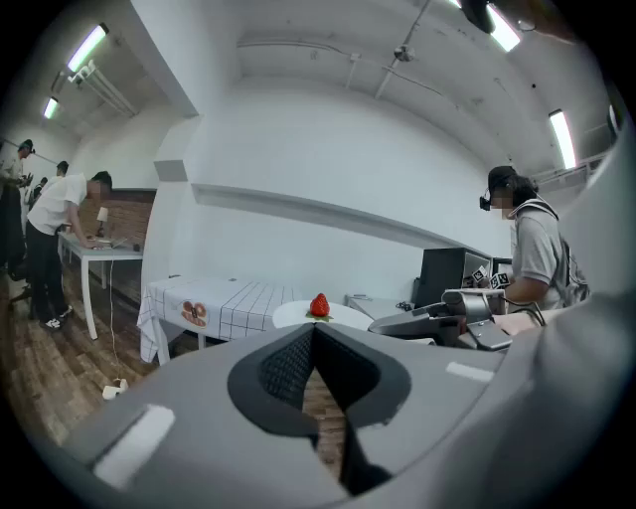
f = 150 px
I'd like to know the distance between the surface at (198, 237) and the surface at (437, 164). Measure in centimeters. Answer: Approximately 263.1 cm
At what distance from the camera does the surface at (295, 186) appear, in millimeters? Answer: Approximately 1119 mm
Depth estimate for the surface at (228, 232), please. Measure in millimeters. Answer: Approximately 1187 mm
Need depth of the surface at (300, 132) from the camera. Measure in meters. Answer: Approximately 1.127 m
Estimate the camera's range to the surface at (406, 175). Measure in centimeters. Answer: Approximately 125.0 cm
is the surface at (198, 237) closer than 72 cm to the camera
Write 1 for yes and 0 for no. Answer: 0
